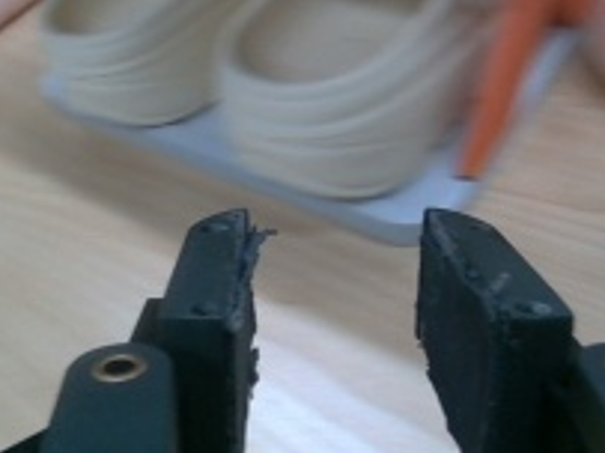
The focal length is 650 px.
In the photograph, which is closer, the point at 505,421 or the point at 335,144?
the point at 505,421

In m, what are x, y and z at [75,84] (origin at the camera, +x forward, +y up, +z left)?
(0.284, 0.063, 0.100)

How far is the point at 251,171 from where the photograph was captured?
0.251 meters

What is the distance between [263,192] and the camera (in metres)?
0.277

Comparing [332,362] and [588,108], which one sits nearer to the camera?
[332,362]

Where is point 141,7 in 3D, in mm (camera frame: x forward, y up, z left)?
(323, 110, 81)

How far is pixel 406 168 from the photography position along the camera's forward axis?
24.5 centimetres

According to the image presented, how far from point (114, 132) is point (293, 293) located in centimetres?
14.0

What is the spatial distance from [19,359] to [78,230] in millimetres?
64

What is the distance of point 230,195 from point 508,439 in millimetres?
214

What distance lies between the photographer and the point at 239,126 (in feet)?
0.774

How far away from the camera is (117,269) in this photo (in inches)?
10.40

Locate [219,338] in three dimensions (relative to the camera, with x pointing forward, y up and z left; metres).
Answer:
(0.074, -0.013, 0.010)

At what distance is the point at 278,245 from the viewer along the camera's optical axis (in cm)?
25.8

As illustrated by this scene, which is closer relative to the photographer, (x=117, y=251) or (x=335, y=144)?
(x=335, y=144)

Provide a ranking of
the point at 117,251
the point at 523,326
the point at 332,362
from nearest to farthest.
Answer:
the point at 523,326 → the point at 332,362 → the point at 117,251

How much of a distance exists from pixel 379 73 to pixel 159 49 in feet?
0.353

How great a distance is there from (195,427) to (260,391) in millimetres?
145

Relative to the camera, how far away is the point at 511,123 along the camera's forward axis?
0.865 ft

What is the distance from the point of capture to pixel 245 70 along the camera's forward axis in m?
0.242

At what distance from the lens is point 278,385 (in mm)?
218

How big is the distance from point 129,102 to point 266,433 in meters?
0.159

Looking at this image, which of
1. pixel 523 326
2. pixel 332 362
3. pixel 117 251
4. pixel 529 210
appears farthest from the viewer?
pixel 117 251
